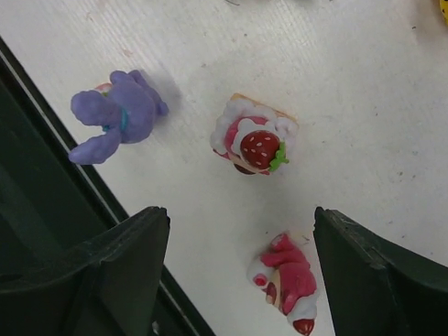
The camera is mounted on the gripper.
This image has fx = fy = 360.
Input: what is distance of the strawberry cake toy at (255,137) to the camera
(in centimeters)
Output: About 18.7 cm
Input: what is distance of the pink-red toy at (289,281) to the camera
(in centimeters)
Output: About 23.4 cm
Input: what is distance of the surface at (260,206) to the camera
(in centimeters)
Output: About 26.8 cm
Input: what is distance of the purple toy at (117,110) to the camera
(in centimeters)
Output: About 19.0 cm
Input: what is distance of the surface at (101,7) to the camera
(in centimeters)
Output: About 23.4 cm
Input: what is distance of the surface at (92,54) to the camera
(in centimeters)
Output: About 24.3 cm
